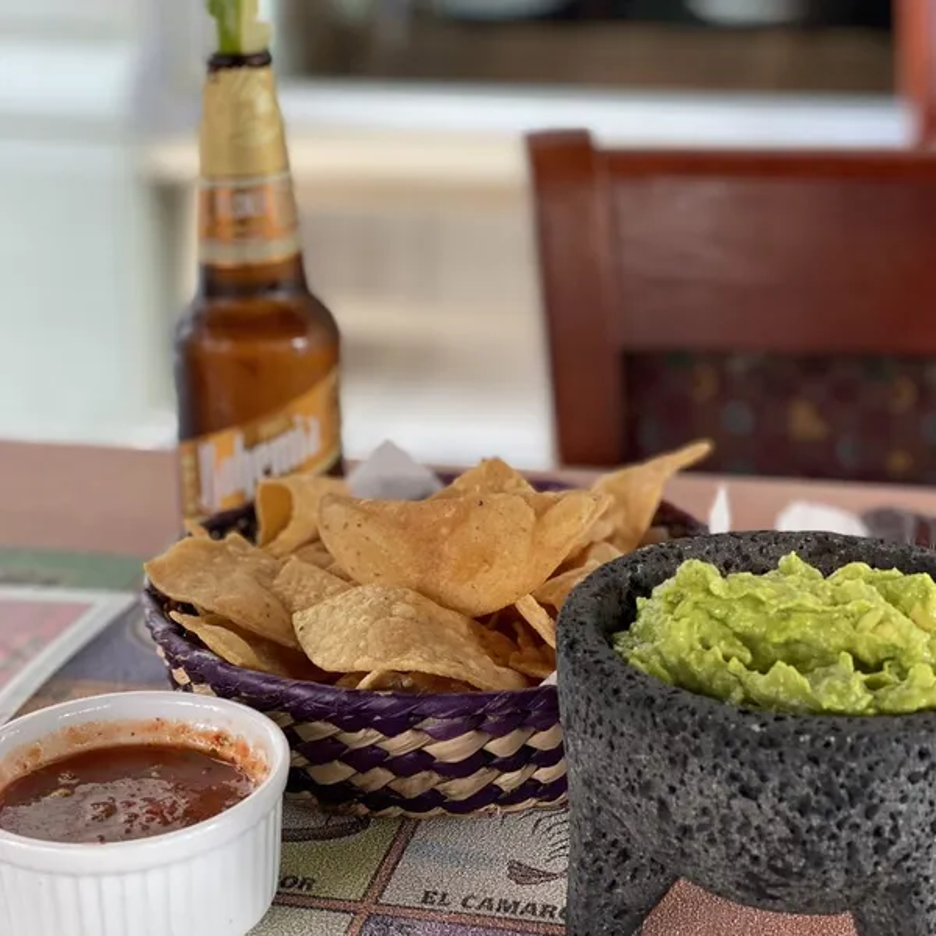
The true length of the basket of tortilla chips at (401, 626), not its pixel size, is 0.175 metres.
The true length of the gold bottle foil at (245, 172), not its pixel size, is 0.073 metres.
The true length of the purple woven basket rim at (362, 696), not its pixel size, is 0.164 metres.
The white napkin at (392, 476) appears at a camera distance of 0.885 metres.
